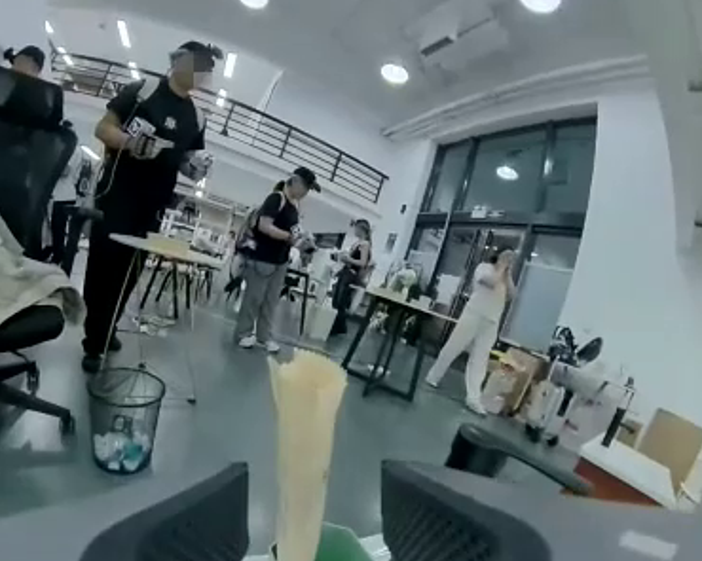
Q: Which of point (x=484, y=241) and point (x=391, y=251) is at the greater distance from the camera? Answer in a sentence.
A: My answer is point (x=391, y=251).
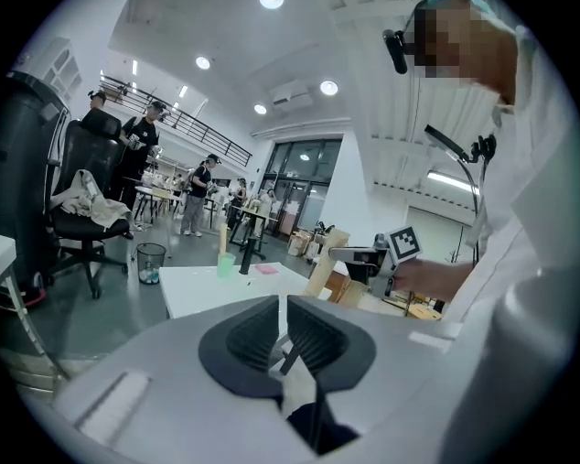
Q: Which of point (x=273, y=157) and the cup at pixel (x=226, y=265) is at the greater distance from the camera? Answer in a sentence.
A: My answer is point (x=273, y=157).
